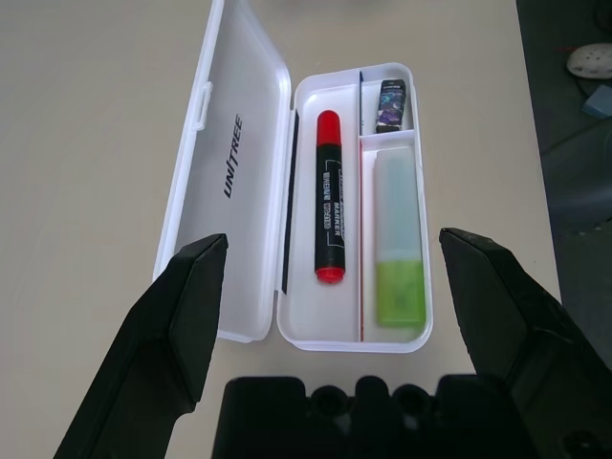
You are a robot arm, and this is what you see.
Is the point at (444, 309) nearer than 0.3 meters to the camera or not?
Yes.

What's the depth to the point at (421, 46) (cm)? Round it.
29

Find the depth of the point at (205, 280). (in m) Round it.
0.10

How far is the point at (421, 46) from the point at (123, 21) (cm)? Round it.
31

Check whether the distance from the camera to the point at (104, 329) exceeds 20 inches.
No.

